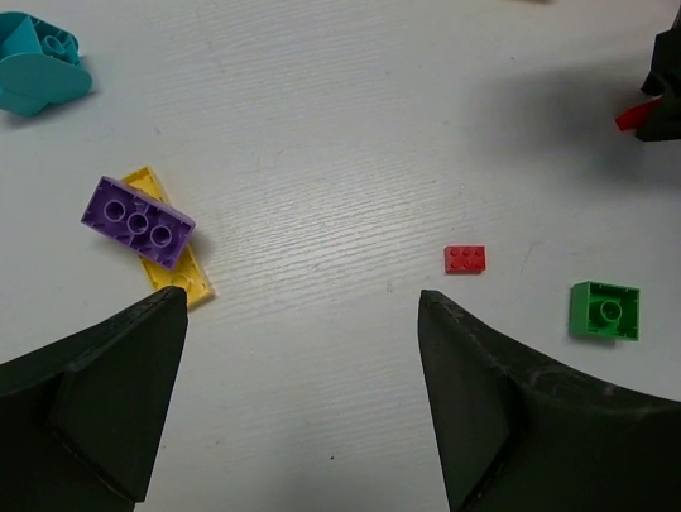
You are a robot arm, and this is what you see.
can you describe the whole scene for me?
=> a few colourful toy bricks are scattered on a pale, whitish surface, with a purple one resting across a yellow one. two dark gripper fingers come in from the bottom corners. at the upper right edge, something dark is next to a bit of red.
Between the point at column 396, row 379 and the green brick at column 605, row 311, what's the distance?
=> About 138 mm.
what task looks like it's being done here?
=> it looks like toy building bricks are being picked up or sorted on a table.
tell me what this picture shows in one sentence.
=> it's a view past two dark gripper fingers of colourful toy bricks spread out on a light surface.
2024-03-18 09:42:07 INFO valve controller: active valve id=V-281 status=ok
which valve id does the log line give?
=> V-281
